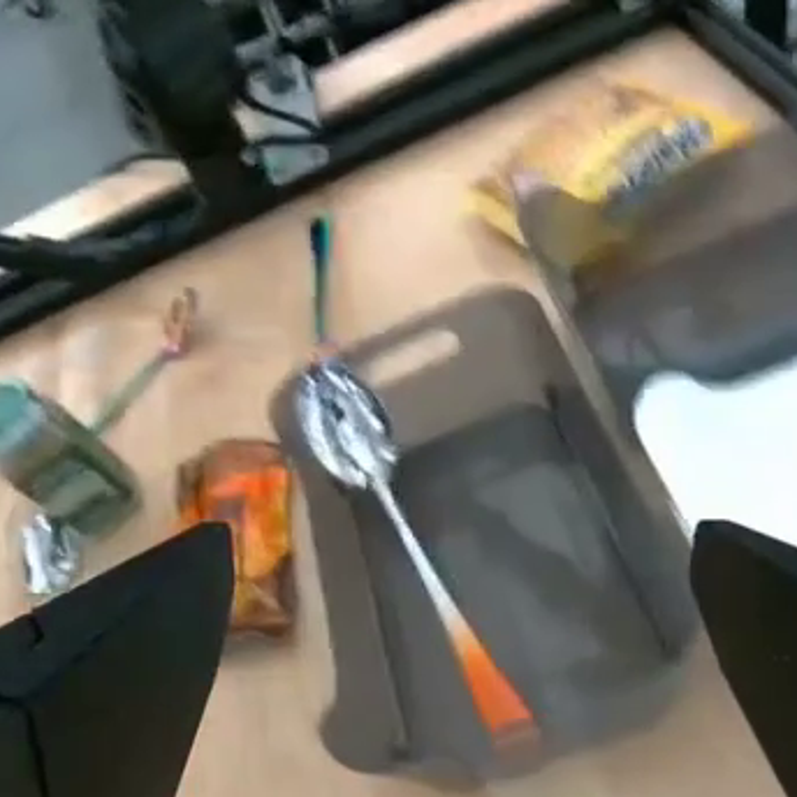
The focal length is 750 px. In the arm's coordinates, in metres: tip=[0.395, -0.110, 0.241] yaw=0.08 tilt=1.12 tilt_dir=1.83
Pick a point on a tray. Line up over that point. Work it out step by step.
Tray: pixel (605, 501)
Going straight down, the gripper lands: below the image
Error right in the image ~ 0.018 m
Error up in the image ~ 0.156 m
Image right, in the arm's axes = (cos(yaw), sin(yaw)) = (cos(0.08), sin(0.08)) = (0.997, 0.080)
Image up, in the arm's axes = (-sin(yaw), cos(yaw)) = (-0.080, 0.997)
Move = error right * image right + error up * image up = 0.018 * (0.997, 0.080) + 0.156 * (-0.080, 0.997) = (0.005, 0.157) m
Goal = tip + move = (0.395, -0.110) + (0.005, 0.157) = (0.400, 0.047) m
Distance to move = sqrt(0.005**2 + 0.157**2) = 0.157 m
Lined up before the move (within 0.02 m)? 0.157 >= 0.02, so no
